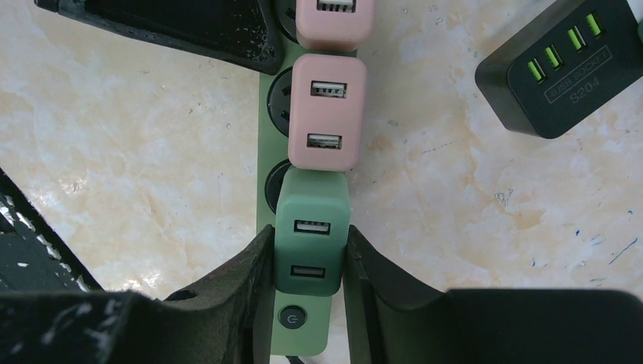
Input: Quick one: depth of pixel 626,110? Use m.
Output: 0.194 m.
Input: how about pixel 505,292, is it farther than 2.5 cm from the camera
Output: Yes.
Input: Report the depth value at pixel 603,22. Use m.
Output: 0.151 m.
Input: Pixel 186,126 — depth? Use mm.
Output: 189 mm.
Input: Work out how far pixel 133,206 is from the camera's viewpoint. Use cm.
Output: 20.4 cm.
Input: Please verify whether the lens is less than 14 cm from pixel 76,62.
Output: No.
